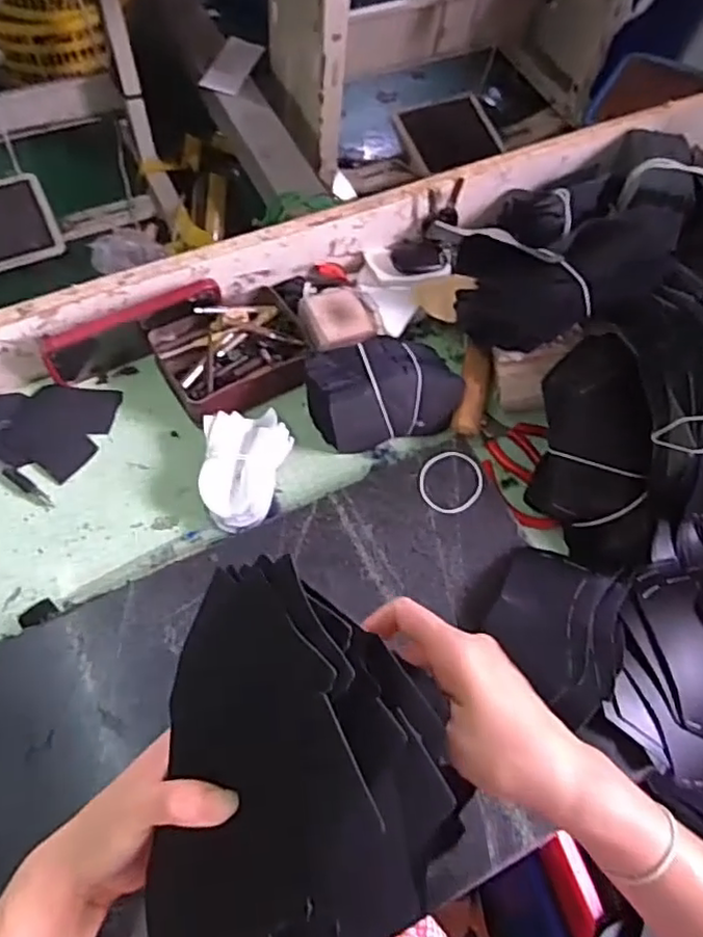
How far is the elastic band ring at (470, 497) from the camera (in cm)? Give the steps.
Endpoints: (417, 483), (484, 483)
Real span ~ 5.7 cm
Span in the image = 484 - 417 = 67 px
Focal length ~ 660 px
Distance from the camera = focal length * real span / span in the image = 660 * 5.7 / 67 = 56.1 cm
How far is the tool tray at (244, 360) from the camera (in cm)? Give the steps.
Endpoints: (162, 375), (302, 331)
Real span ~ 13.3 cm
Span in the image = sqrt((302 - 162)**2 + (375 - 331)**2) = 147 px
Distance from the camera = focal length * real span / span in the image = 660 * 13.3 / 147 = 59.7 cm
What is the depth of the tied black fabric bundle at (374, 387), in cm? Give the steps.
Endpoints: (306, 394), (462, 394)
Real span ~ 13.6 cm
Span in the image = 462 - 306 = 156 px
Distance from the camera = focal length * real span / span in the image = 660 * 13.6 / 156 = 57.5 cm
